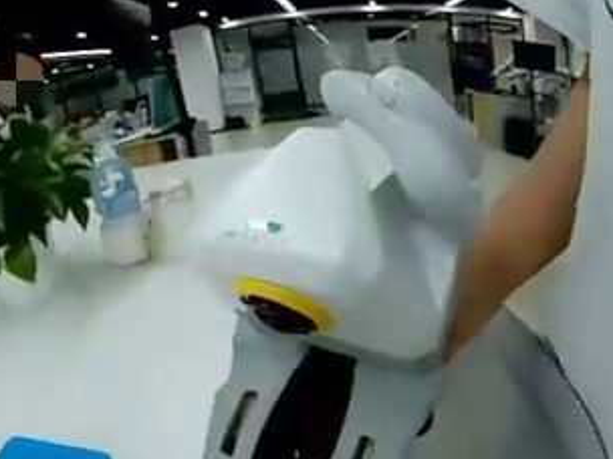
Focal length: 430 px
Query: What's the depth of the point at (x=55, y=228) in this frame?
Result: Along the camera's viewing axis, the point at (x=55, y=228) is 1053 mm out.
Query: Depth-wise, the point at (x=238, y=194) or the point at (x=295, y=11): which comes first?
Result: Of the point at (x=238, y=194) and the point at (x=295, y=11), the shallower in depth is the point at (x=238, y=194).
Query: How far is the point at (x=19, y=164) located from the point at (x=295, y=11)?
Result: Measured in 3D, the distance from the point at (x=19, y=164) to the point at (x=295, y=11) is 5913 mm.
Query: Report the depth value at the point at (x=65, y=45).
Result: The camera sees the point at (x=65, y=45) at a depth of 4147 mm.
Query: how far away is the point at (x=240, y=232) from the camera in this shot
Result: Measured from the camera, the point at (x=240, y=232) is 100 mm away.
Query: the depth at the point at (x=192, y=91)?
Result: In this image, the depth of the point at (x=192, y=91) is roughly 6120 mm.
Query: In the actual world, the point at (x=65, y=45) is how far from the point at (x=55, y=228)?
Result: The vector from the point at (x=65, y=45) to the point at (x=55, y=228) has a length of 4340 mm.
Query: How far do you reckon the point at (x=192, y=91) is from the point at (x=238, y=194)?
Result: As the crow flies, the point at (x=192, y=91) to the point at (x=238, y=194) is 6586 mm.
